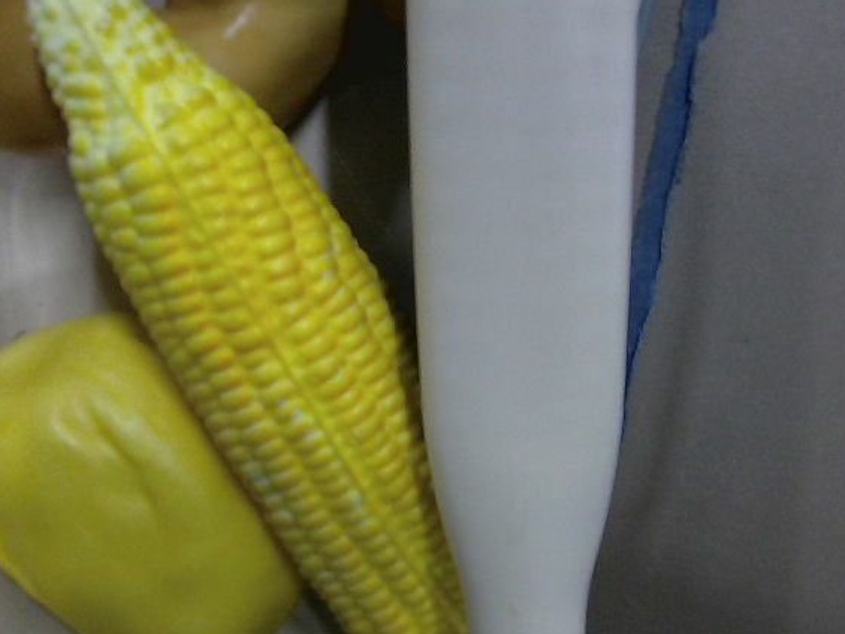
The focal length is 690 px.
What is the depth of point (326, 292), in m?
0.132
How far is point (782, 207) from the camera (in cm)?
18.0
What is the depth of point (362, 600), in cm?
14.4
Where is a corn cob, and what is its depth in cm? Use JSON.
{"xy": [253, 289], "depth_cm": 12.6}
